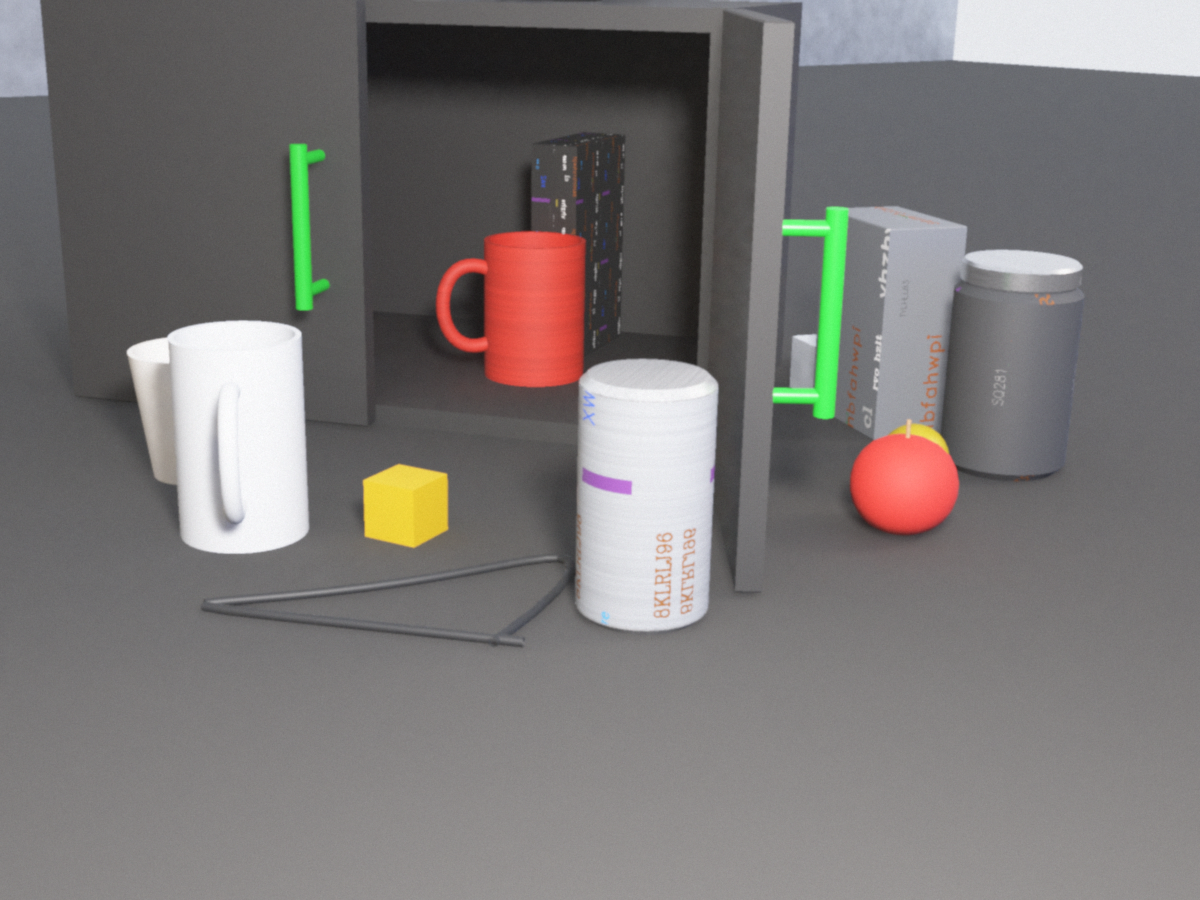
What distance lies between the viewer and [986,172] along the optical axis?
250.3 cm

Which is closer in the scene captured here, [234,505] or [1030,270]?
[234,505]

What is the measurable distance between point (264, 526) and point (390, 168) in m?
0.55

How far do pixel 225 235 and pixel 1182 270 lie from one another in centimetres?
111.6

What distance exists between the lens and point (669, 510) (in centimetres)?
70.8

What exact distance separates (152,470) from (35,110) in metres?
2.52

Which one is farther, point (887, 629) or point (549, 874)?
point (887, 629)

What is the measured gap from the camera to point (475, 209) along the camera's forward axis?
4.217 ft

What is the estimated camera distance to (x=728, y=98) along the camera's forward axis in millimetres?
865

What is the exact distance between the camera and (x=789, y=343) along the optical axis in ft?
4.31

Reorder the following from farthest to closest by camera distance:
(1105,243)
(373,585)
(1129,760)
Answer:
(1105,243)
(373,585)
(1129,760)

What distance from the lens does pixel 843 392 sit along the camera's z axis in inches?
42.42

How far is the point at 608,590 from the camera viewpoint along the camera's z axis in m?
0.72

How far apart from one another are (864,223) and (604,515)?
0.41 meters

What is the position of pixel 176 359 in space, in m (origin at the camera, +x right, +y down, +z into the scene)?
(-0.223, -0.048, 0.799)

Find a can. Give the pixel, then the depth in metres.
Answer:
[645, 494], 0.704 metres

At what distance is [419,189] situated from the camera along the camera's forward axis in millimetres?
1294

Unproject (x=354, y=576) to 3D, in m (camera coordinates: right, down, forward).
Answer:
(-0.128, 0.066, 0.792)
